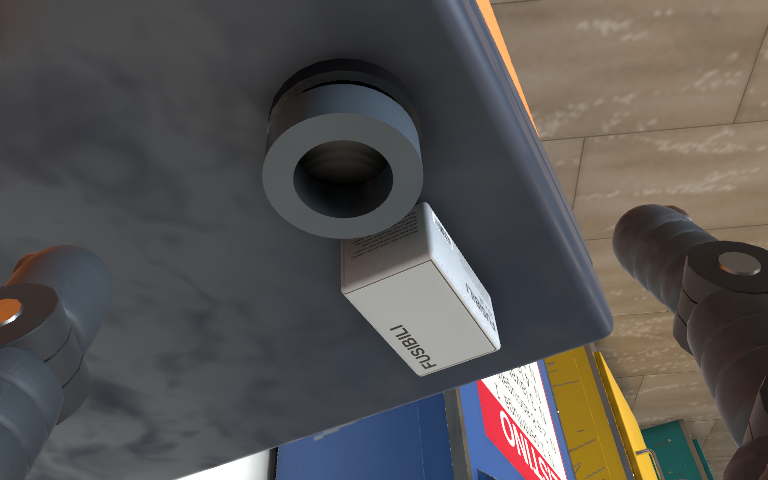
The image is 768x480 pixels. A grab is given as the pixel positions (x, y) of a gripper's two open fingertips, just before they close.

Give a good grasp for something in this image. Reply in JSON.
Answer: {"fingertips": [[231, 139], [454, 141]]}

